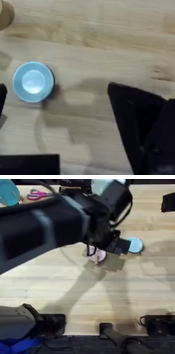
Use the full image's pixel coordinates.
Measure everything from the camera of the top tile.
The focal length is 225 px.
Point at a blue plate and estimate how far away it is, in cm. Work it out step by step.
Location: (34, 81)
Endpoints: (12, 82), (55, 82)
Span in the image = 55 - 12 = 43 px
Actual span: about 8.1 cm
Distance = focal length * actual span / span in the image = 225 * 8.1 / 43 = 42.4 cm
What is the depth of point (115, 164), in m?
0.41
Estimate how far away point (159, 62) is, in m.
0.43
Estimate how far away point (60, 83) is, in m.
0.43
